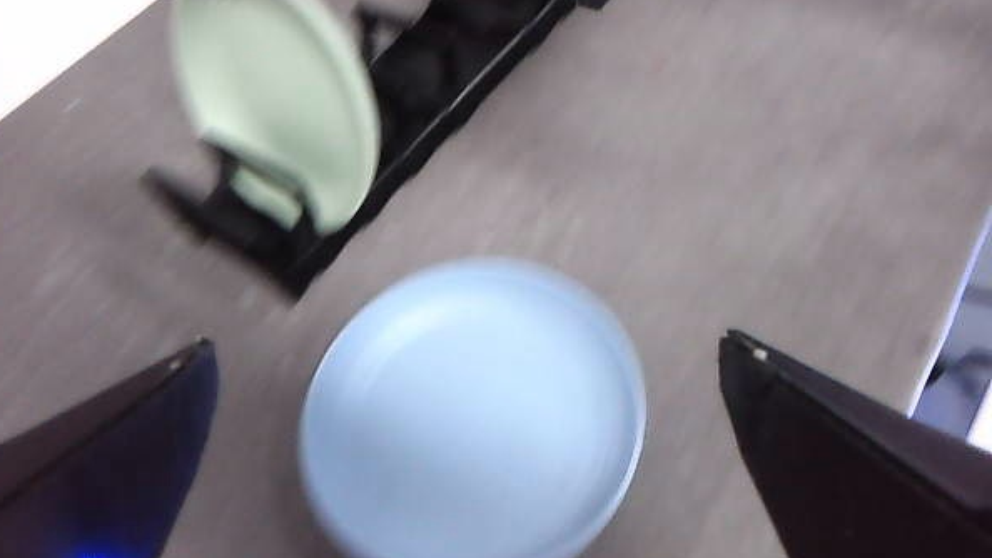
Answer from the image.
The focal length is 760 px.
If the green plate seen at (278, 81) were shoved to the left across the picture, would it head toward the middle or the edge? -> The edge
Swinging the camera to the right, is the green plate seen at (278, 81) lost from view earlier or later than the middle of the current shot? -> Earlier
